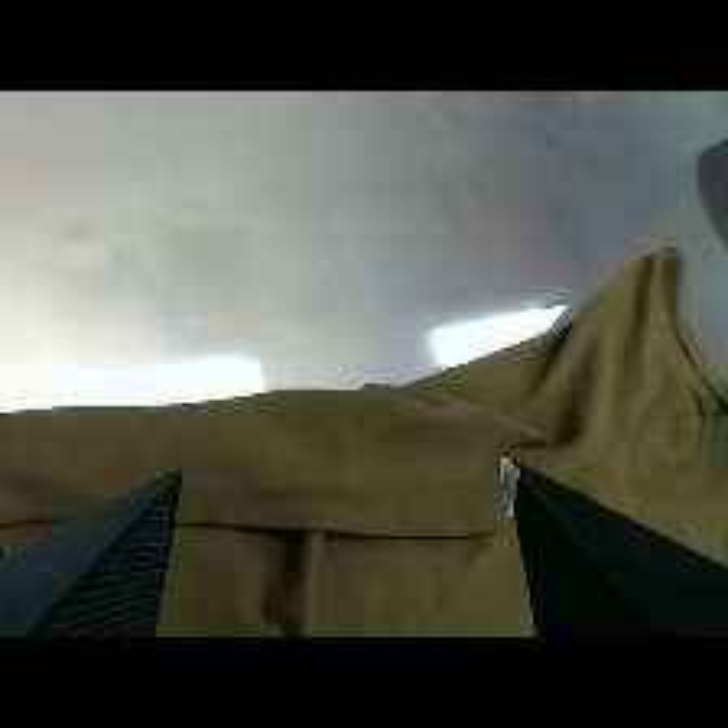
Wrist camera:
1. What's the range from the camera to the point at 664,502?
I'd estimate 61.6 centimeters.
2. Find the depth of the point at 706,151.
About 84.9 centimeters from the camera.
3. Depth reading at the point at 625,255?
Its depth is about 69.3 centimeters.
4. How far does the camera sit from the point at 586,225?
Somewhere near 67.0 centimeters.
5. Say the depth of the point at 128,229.
40.9 centimeters, roughly.
6. Tell me the distance from the viewpoint to the point at 446,508.
I'd estimate 47.7 centimeters.
7. I'm wondering how far the point at 625,255 is from the point at 446,508.
The distance is about 34.3 centimeters.
8. Any idea how far the point at 586,225 is from the point at 690,443?
It's about 20.3 centimeters.
